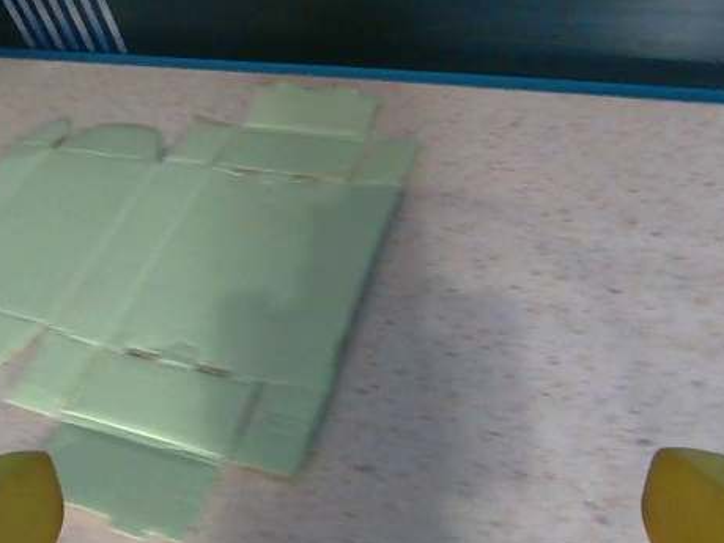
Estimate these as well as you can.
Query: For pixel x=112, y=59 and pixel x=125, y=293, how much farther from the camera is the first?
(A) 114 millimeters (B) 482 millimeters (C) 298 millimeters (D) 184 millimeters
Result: (D) 184 millimeters
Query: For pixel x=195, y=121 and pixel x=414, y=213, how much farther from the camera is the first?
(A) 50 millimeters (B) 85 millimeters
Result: (B) 85 millimeters
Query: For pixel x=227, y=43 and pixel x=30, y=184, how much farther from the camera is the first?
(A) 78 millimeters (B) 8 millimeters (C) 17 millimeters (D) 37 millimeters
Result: (A) 78 millimeters
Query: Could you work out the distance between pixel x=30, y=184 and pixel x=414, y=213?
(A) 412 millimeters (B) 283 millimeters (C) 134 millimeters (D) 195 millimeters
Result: (B) 283 millimeters
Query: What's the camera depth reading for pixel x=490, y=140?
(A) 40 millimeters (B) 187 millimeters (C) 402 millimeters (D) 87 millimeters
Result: (C) 402 millimeters
